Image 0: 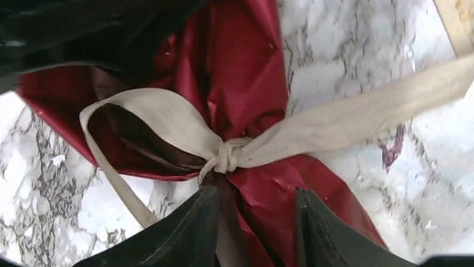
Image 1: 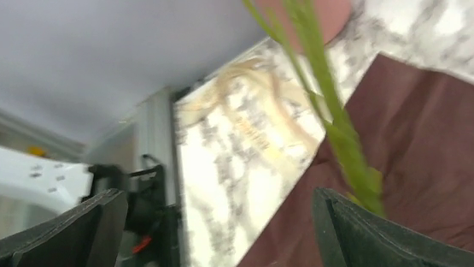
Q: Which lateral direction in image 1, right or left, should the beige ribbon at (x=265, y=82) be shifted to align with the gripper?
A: left
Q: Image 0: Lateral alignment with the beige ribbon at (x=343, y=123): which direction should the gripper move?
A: right
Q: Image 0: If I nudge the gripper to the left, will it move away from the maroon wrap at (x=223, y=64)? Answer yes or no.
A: no
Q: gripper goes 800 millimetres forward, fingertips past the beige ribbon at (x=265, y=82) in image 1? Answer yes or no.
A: yes
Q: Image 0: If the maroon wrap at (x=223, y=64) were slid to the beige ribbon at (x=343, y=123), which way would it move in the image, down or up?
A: down
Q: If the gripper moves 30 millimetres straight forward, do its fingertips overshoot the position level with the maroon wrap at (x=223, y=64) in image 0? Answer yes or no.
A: no
